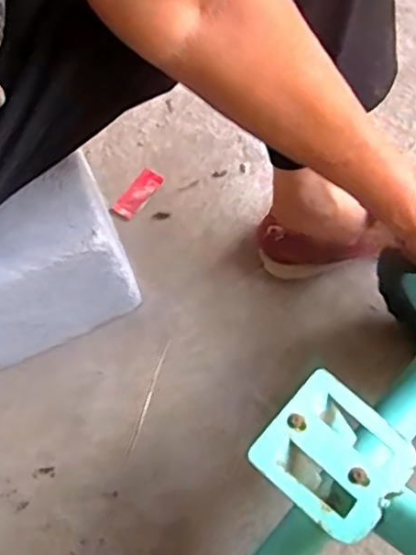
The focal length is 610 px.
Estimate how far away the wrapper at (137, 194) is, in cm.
70.9
